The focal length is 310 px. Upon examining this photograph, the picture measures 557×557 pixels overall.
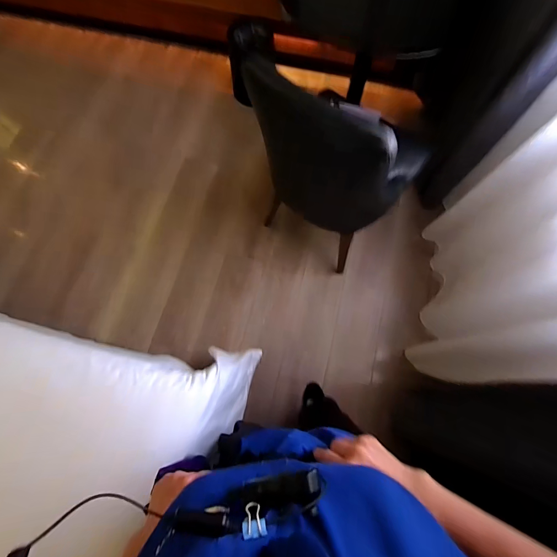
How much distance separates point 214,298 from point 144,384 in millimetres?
681

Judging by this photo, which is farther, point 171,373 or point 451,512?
point 171,373

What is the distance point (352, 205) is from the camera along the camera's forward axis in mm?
917

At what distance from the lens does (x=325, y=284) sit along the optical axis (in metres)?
1.484

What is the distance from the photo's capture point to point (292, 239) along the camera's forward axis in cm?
152.4

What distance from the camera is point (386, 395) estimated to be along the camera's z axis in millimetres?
1290

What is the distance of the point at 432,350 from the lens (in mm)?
1197

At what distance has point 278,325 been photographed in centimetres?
141.2

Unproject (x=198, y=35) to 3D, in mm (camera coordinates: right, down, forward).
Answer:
(-549, -1674, 2123)

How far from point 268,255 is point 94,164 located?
105.5 centimetres

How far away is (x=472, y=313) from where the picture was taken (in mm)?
1034

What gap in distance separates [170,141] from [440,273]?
158.1cm

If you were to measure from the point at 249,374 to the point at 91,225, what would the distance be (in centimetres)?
112.8

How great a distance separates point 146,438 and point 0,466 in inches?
21.02

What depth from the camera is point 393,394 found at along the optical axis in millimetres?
1279

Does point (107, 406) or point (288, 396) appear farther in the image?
point (288, 396)

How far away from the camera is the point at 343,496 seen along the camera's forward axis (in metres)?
0.236

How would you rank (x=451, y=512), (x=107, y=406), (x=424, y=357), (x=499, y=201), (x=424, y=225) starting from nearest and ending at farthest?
(x=451, y=512), (x=107, y=406), (x=499, y=201), (x=424, y=357), (x=424, y=225)

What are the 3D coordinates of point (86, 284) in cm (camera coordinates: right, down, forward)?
(-92.1, 2.8, 147.7)

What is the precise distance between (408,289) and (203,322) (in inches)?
38.02

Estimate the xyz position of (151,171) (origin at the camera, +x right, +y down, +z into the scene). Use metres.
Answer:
(-0.684, -0.577, 1.666)

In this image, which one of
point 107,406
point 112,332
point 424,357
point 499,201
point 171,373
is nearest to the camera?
point 107,406

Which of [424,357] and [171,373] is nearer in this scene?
[171,373]
